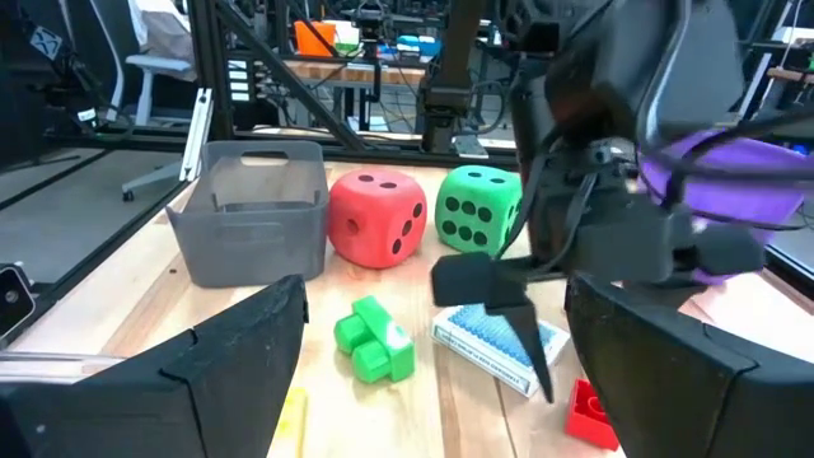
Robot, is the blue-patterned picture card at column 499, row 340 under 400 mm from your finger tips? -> yep
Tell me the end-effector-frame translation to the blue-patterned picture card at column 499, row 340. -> right by 62 mm, down by 139 mm, forward by 171 mm
